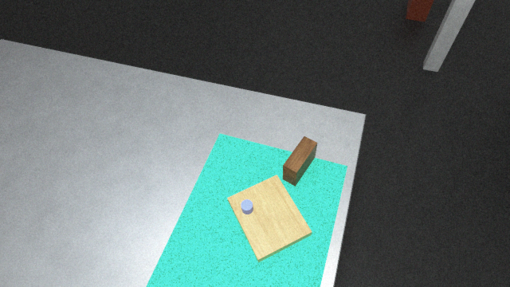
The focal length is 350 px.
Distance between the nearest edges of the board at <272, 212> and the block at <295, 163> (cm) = 1.1
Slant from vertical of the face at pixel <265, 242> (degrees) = 90
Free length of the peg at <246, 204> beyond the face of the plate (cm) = 2.2
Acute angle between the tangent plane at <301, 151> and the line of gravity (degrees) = 90
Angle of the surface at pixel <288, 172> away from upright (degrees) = 1
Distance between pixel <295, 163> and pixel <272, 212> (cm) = 11.5
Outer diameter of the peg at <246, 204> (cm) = 2.5
